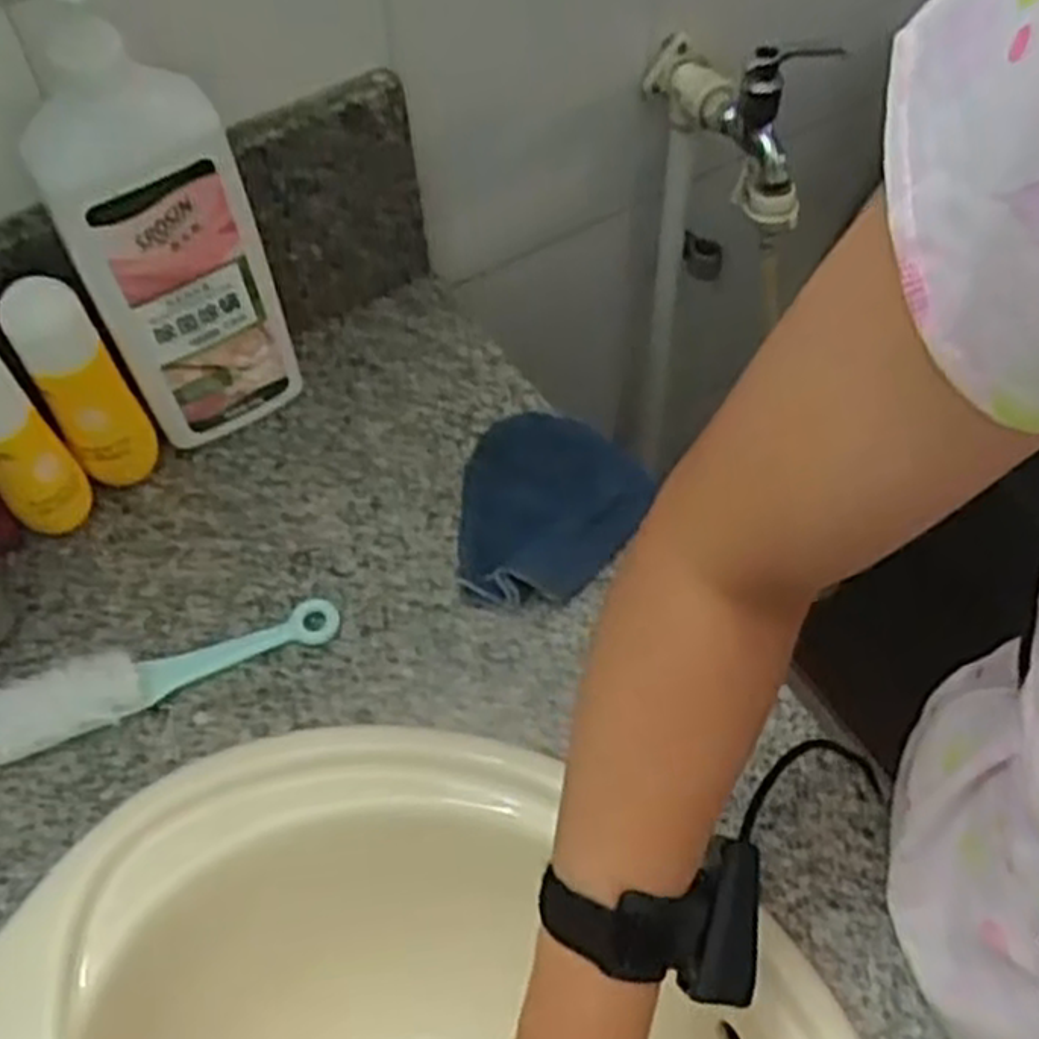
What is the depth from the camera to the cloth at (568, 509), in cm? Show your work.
Edges: (460, 499), (654, 499)
Real size across the view ≈ 11.9 cm
Apparent size = 654 - 460 = 194 px
Focal length ≈ 1110 px
Distance from the camera = focal length · real size / apparent size = 1110 · 11.9 / 194 = 68.1 cm
